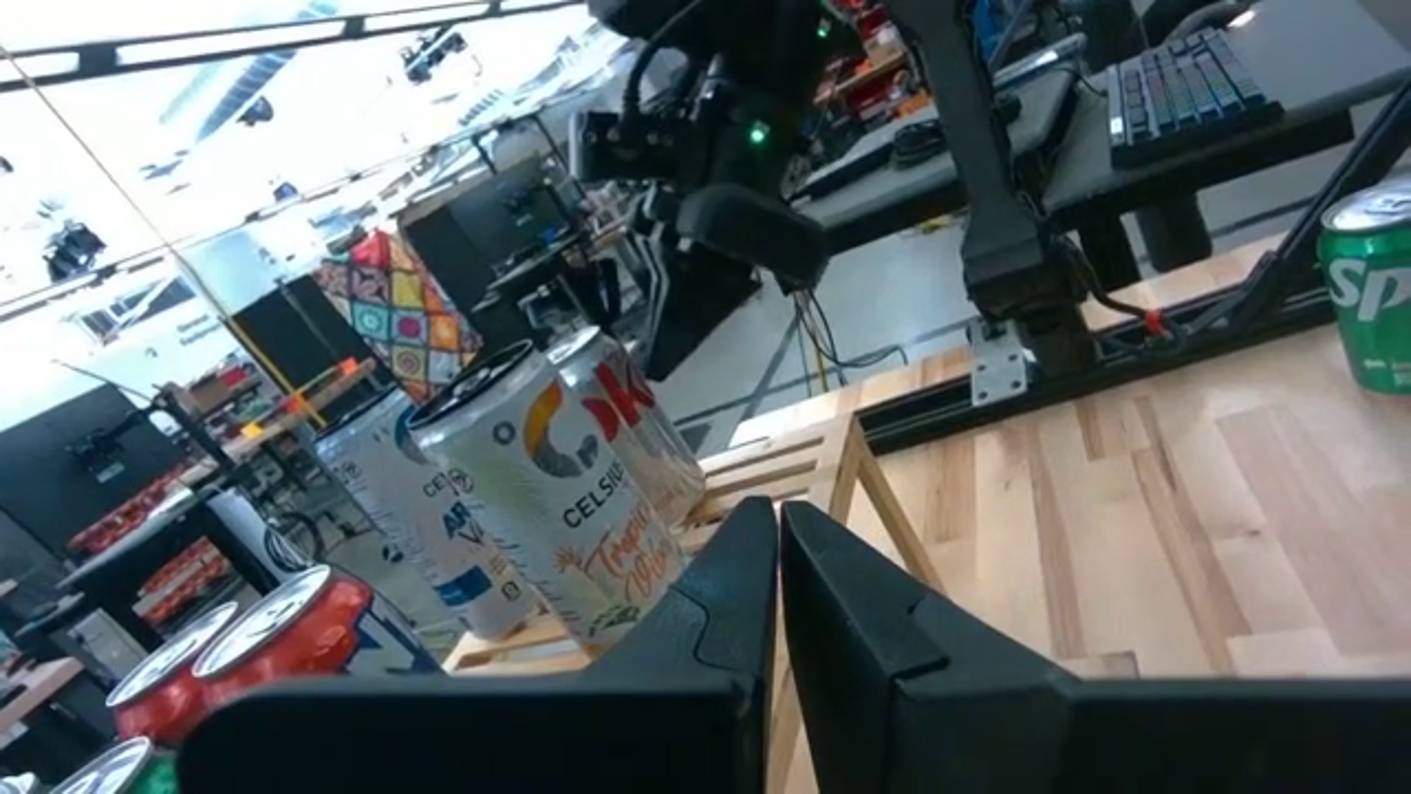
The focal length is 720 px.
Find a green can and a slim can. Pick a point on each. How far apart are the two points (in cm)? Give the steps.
Green can: at (1363, 245), depth: about 41.3 cm
Slim can: at (400, 486), depth: about 38.6 cm
Gap in the image plane: about 56.6 cm
Depth gap = 41.3 - 38.6 = 2.7 cm
Distance = sqrt(gap in the image plane^2 + depth gap^2) = sqrt(56.6^2 + 2.7^2) = 56.7 cm
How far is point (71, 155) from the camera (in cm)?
420.6
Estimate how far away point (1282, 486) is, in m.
0.442
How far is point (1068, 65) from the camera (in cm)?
111.7
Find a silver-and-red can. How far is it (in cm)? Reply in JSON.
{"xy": [320, 629], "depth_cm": 25.1}
